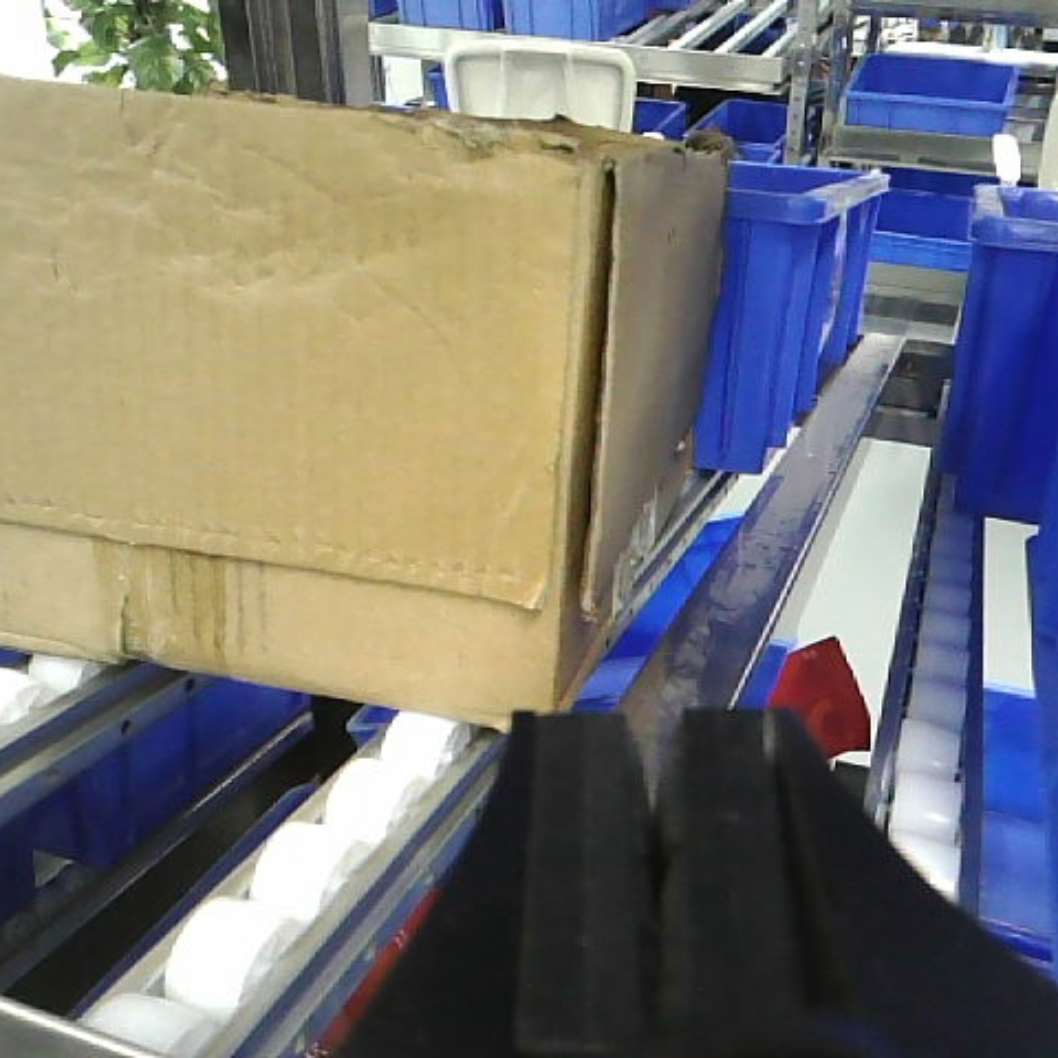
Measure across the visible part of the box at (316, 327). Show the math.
True size ≈ 20.5 cm
Edges: (279, 684), (339, 108)
Size in pixels = sqrt((339 - 279)^2 + (684 - 108)^2) = 579 px
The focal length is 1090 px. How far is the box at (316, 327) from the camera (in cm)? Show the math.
Distance from the camera = focal length * true size / size in pixels = 1090 * 20.5 / 579 = 38.6 cm
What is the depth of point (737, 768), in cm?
10.4
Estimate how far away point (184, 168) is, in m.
0.34
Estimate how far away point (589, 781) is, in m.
0.10
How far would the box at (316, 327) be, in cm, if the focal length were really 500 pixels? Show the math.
Distance from the camera = focal length * true size / size in pixels = 500 * 20.5 / 579 = 17.7 cm
